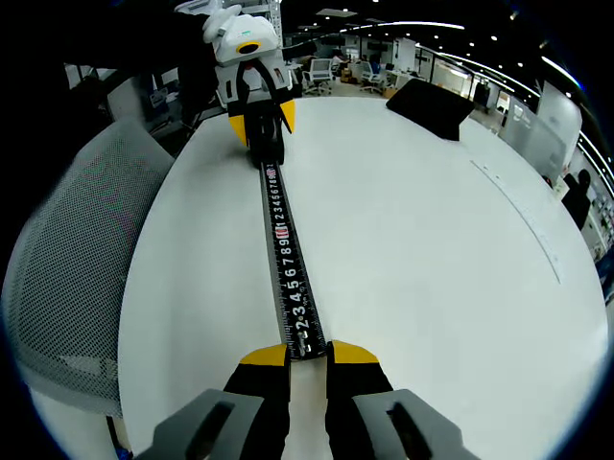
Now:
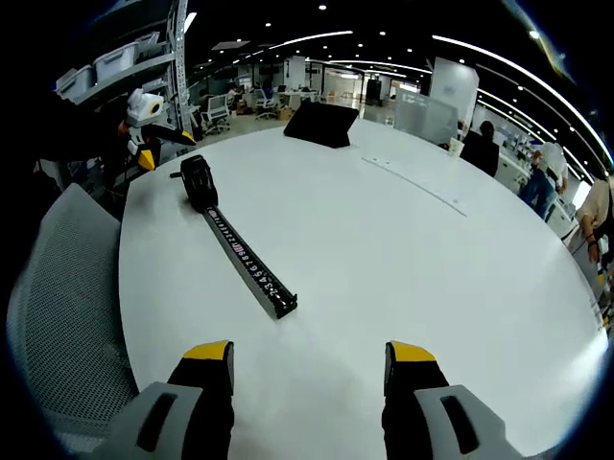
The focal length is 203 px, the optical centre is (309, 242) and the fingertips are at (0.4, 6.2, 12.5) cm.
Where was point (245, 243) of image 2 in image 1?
[293, 228]
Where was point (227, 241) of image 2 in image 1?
[272, 217]
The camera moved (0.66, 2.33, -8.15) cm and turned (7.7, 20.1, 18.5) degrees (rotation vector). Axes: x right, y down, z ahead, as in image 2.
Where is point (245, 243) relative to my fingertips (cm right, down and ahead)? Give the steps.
Match in image 1: (293, 228)
Lens distortion: small
Without the rotation = (293, 228) rotated by (-7.7, -20.1, -18.5) degrees = (218, 274)
Shift in y = 274 − 243 = 31 px
Pixels from centre = 274 − 242 = 32 px
Depth = (focal length × move down − pixels from centre × move ahead) ÷ shift = (203 × 2.33 − 32 × (-8.15)) ÷ 31 = (472.99 − (-260.8)) ÷ 31 = 733.79 ÷ 31 = 23.7 cm
Right of the camera ≈ -7.8 cm
Down from the camera ≈ 0.2 cm
From the fingertips = (right, down, depth) − fingertips = (-7.8, 0.2, 23.7) − (0.4, 6.2, 12.5) = (-8.2, -6.0, 11.2) cm
Between the fingers? no
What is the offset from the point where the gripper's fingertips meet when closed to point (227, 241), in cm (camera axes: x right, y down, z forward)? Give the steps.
Match in image 1: (272, 217)
Lens distortion: too large to triangulate
Depth ≈ 24.8 cm
Right of the camera ≈ -10.5 cm
Down from the camera ≈ -0.2 cm
From the fingertips = (right, down, depth) − fingertips = (-10.5, -0.2, 24.8) − (0.4, 6.2, 12.5) = (-10.9, -6.4, 12.3) cm
Between the fingers? no
